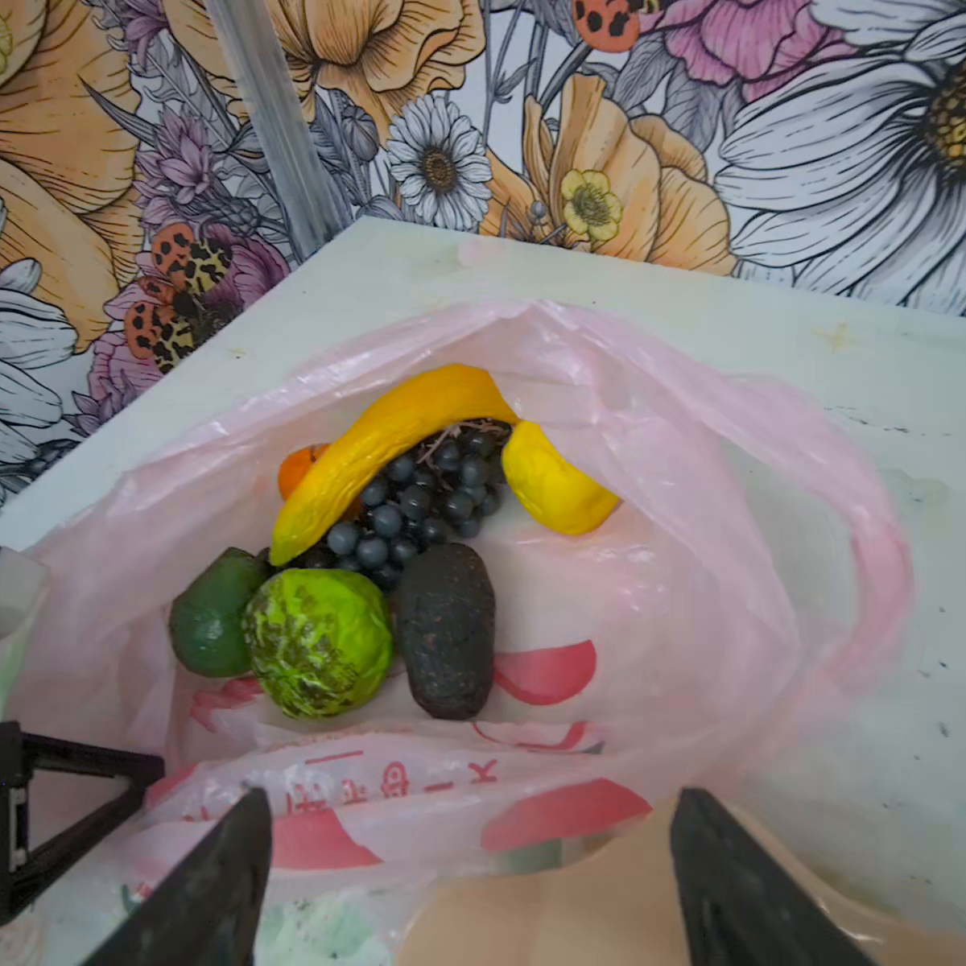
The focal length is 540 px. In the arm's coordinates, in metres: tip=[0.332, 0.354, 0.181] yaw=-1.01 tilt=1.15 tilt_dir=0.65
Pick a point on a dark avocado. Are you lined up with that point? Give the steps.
Dark avocado: at (447, 641)
Where the gripper would land if lowered straight down: (539, 890)
Offset right in the picture ≈ -0.039 m
Offset up in the picture ≈ 0.094 m
Picture right, in the arm's axes = (cos(yaw), sin(yaw)) = (cos(-1.01), sin(-1.01)) = (0.532, -0.847)
Picture up, in the arm's axes = (-sin(yaw), cos(yaw)) = (0.847, 0.532)
Move = offset right × picture right + offset up × picture up = -0.039 × (0.532, -0.847) + 0.094 × (0.847, 0.532) = (0.059, 0.083) m
Goal = tip + move = (0.332, 0.354) + (0.059, 0.083) = (0.391, 0.437) m
Length of the move = √(0.059² + 0.083²) = 0.102 m
Lined up (within 0.02 m)? 0.102 ≥ 0.02, so no
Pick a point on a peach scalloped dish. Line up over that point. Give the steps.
Peach scalloped dish: at (554, 919)
Where the gripper would land if lowered straight down: (539, 890)
Offset right in the picture ≈ 0.004 m
Offset up in the picture ≈ -0.008 m
Picture right, in the arm's axes = (cos(yaw), sin(yaw)) = (cos(-1.01), sin(-1.01)) = (0.532, -0.847)
Picture up, in the arm's axes = (-sin(yaw), cos(yaw)) = (0.847, 0.532)
Move = offset right × picture right + offset up × picture up = 0.004 × (0.532, -0.847) + (-0.008) × (0.847, 0.532) = (-0.005, -0.008) m
Goal = tip + move = (0.332, 0.354) + (-0.005, -0.008) = (0.327, 0.346) m
Length of the move = √((-0.005)² + (-0.008)²) = 0.009 m
Lined up already (within 0.02 m)? 0.009 < 0.02, so yes
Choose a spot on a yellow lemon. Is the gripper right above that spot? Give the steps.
Yellow lemon: at (554, 489)
Where the gripper would land if lowered straight down: (539, 890)
Offset right in the picture ≈ 0.019 m
Offset up in the picture ≈ 0.176 m
Picture right, in the arm's axes = (cos(yaw), sin(yaw)) = (cos(-1.01), sin(-1.01)) = (0.532, -0.847)
Picture up, in the arm's axes = (-sin(yaw), cos(yaw)) = (0.847, 0.532)
Move = offset right × picture right + offset up × picture up = 0.019 × (0.532, -0.847) + 0.176 × (0.847, 0.532) = (0.159, 0.078) m
Goal = tip + move = (0.332, 0.354) + (0.159, 0.078) = (0.491, 0.432) m
Length of the move = √(0.159² + 0.078²) = 0.177 m
Lined up (within 0.02 m)? 0.177 ≥ 0.02, so no
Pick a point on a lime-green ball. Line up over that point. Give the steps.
Lime-green ball: at (319, 643)
Where the gripper would land if lowered straight down: (539, 890)
Offset right in the picture ≈ -0.097 m
Offset up in the picture ≈ 0.090 m
Picture right, in the arm's axes = (cos(yaw), sin(yaw)) = (cos(-1.01), sin(-1.01)) = (0.532, -0.847)
Picture up, in the arm's axes = (-sin(yaw), cos(yaw)) = (0.847, 0.532)
Move = offset right × picture right + offset up × picture up = -0.097 × (0.532, -0.847) + 0.090 × (0.847, 0.532) = (0.025, 0.130) m
Goal = tip + move = (0.332, 0.354) + (0.025, 0.130) = (0.357, 0.484) m
Length of the move = √(0.025² + 0.130²) = 0.132 m
Lined up already (within 0.02 m)? 0.132 ≥ 0.02, so no
